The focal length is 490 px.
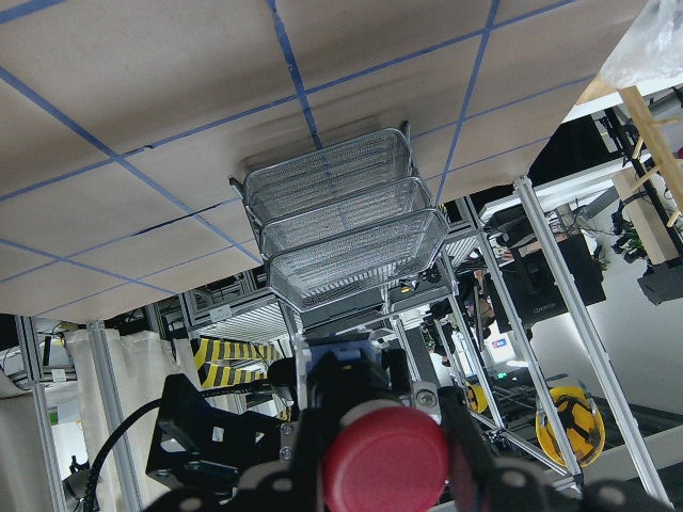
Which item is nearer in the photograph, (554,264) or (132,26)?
(132,26)

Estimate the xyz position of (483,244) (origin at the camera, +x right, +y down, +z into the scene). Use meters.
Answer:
(0.511, -0.039, 1.832)

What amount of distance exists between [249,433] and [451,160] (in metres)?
0.85

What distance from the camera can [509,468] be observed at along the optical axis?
11.4 cm

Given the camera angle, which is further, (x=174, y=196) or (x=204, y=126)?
(x=174, y=196)

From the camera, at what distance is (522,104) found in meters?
0.84

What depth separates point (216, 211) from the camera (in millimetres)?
867

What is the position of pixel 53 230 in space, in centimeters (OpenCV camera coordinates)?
(-44.1, -3.7, 74.3)

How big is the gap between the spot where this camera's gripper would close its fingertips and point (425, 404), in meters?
0.04

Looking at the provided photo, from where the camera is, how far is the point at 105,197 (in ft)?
2.28

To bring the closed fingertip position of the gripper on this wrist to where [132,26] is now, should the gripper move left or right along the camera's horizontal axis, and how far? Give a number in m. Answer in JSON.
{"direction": "left", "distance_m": 0.195}

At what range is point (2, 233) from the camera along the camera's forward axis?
2.299ft

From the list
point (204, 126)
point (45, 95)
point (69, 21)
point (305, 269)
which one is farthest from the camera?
point (305, 269)

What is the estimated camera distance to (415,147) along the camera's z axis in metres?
0.88

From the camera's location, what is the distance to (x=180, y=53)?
474 millimetres

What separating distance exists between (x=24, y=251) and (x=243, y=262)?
1.721 ft

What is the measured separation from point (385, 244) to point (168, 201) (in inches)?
13.87

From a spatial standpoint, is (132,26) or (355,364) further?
(132,26)

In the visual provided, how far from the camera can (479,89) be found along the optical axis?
0.73 m

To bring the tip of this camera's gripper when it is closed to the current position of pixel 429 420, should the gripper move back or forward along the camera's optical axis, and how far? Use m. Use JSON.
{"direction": "back", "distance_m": 0.020}

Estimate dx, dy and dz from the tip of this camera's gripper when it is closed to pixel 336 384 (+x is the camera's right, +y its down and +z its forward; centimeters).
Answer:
(-1.5, -1.4, 1.0)

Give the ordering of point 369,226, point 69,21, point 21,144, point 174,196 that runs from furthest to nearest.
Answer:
point 174,196
point 369,226
point 21,144
point 69,21

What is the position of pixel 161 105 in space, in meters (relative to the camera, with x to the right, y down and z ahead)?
(-0.201, -0.164, 0.538)

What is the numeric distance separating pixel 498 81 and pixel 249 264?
0.76 metres

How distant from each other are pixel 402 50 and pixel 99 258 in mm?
661

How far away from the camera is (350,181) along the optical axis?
0.89m

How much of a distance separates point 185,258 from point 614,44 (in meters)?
0.87
